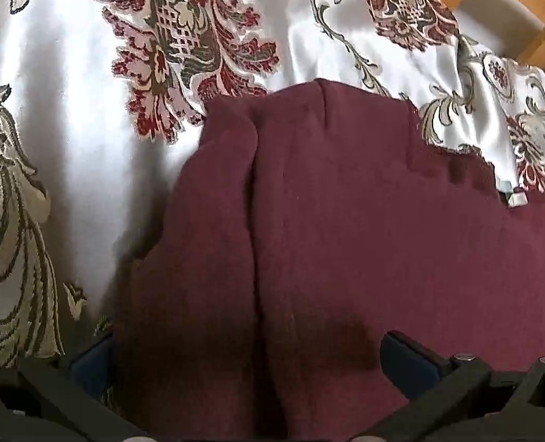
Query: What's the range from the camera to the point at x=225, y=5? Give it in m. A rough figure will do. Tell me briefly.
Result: Looks like 0.23 m.
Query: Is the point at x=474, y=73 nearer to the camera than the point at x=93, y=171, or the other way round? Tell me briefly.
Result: The point at x=93, y=171, I think.
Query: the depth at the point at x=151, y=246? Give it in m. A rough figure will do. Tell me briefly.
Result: Roughly 0.16 m from the viewpoint.
